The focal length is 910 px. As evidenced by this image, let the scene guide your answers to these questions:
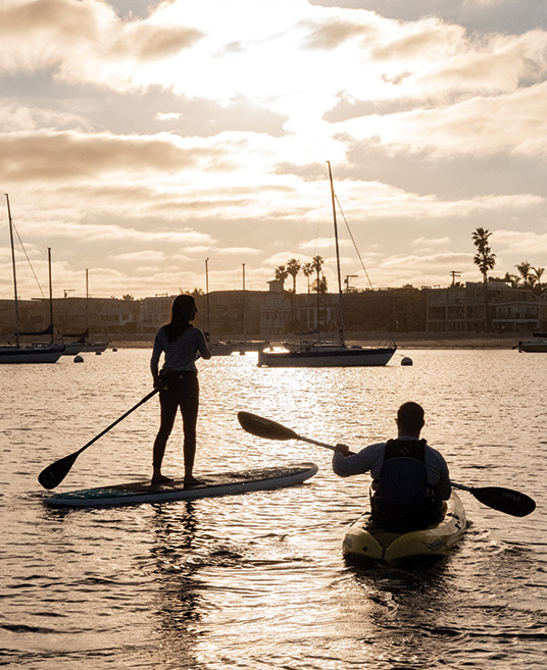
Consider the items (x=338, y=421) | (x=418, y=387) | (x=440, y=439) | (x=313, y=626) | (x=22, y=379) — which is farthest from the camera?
(x=22, y=379)

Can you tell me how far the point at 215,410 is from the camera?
31105mm

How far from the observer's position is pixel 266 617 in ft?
22.9

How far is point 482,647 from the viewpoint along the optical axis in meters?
6.34

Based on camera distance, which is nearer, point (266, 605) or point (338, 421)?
point (266, 605)

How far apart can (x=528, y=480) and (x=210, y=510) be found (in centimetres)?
535

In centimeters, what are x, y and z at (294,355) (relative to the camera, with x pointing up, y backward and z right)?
(-152, -6788, 155)

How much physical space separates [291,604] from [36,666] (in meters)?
2.23

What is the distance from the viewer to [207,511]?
11.4m

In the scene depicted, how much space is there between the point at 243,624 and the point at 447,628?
1.51m

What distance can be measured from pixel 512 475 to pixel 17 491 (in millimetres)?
7665

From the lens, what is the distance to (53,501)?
11832 mm

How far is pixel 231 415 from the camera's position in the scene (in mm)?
28691

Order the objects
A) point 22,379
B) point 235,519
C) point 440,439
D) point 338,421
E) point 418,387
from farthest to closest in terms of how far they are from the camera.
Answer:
point 22,379 → point 418,387 → point 338,421 → point 440,439 → point 235,519

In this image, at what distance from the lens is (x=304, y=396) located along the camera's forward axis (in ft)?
129

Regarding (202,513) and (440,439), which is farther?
(440,439)

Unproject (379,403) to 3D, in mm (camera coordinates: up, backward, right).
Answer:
(-2494, -33328, 3847)

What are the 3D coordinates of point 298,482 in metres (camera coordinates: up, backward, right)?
(-2.24, -13.80, 0.38)

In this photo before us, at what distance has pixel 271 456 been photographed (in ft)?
57.4

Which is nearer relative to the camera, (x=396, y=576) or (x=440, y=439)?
(x=396, y=576)

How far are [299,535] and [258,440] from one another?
10606 mm

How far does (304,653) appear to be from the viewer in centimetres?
617

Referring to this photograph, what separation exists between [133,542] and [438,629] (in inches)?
160
